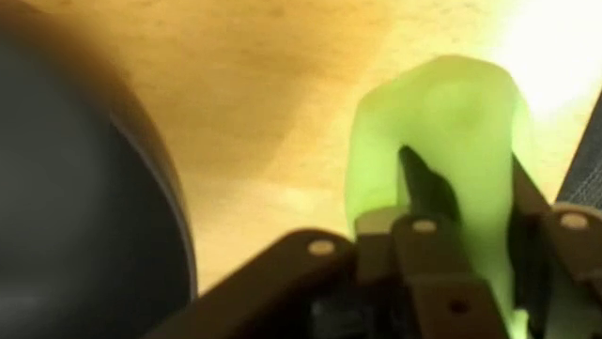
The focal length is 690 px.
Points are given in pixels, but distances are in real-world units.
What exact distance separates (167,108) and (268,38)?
4.2cm

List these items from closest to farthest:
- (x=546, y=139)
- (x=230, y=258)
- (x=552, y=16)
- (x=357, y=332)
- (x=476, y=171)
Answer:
(x=357, y=332) < (x=476, y=171) < (x=552, y=16) < (x=546, y=139) < (x=230, y=258)

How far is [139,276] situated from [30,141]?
0.190 feet

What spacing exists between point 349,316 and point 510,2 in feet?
0.47

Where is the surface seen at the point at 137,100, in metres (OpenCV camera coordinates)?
(-0.052, -0.022, 0.226)

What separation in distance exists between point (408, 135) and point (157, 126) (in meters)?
0.11

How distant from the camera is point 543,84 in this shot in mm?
235

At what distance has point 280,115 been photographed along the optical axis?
0.24 m

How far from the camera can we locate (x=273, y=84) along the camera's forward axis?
0.768 feet

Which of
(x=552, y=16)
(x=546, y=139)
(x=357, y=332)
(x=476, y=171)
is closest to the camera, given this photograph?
(x=357, y=332)

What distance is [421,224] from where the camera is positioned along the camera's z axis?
0.413 ft

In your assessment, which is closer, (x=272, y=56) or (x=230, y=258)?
(x=272, y=56)

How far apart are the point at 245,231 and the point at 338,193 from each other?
38 millimetres

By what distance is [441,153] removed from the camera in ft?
0.48

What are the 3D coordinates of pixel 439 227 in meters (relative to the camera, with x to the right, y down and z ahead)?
(0.025, 0.011, 0.124)

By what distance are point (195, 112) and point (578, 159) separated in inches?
43.28

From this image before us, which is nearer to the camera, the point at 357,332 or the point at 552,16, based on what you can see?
the point at 357,332

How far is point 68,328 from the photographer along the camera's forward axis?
26.0 centimetres

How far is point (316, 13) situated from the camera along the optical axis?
222 mm

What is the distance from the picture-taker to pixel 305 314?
11.2 cm

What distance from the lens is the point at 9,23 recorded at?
0.17 meters

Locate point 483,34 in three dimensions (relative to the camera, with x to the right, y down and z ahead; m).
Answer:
(0.061, -0.045, 0.226)

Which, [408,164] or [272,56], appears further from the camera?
[272,56]
